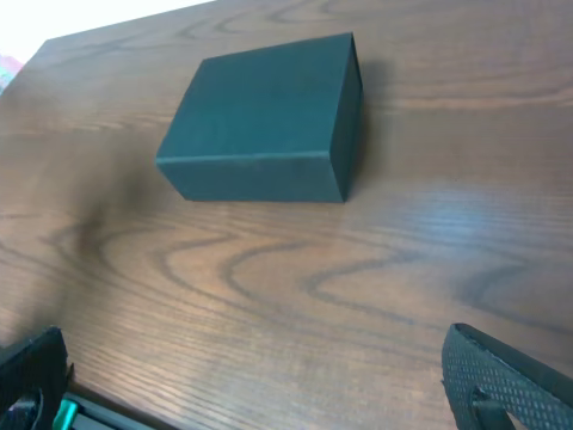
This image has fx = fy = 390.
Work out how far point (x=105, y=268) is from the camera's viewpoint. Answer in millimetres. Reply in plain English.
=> Maybe 482 mm.
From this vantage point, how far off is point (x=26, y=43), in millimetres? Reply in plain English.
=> Around 1022 mm.
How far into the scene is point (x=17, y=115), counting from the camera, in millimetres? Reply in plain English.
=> 802 mm from the camera.
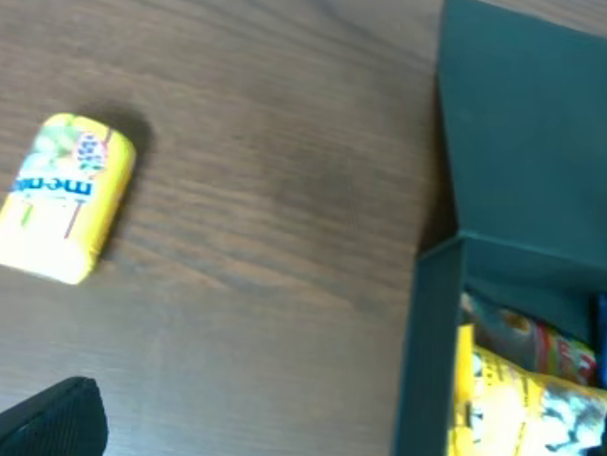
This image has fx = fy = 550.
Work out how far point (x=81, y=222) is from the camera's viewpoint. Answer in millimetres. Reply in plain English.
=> Maybe 320 mm.
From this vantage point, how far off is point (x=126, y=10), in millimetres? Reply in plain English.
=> Around 410 mm.
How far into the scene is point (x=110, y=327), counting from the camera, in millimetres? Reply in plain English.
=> 358 mm from the camera.
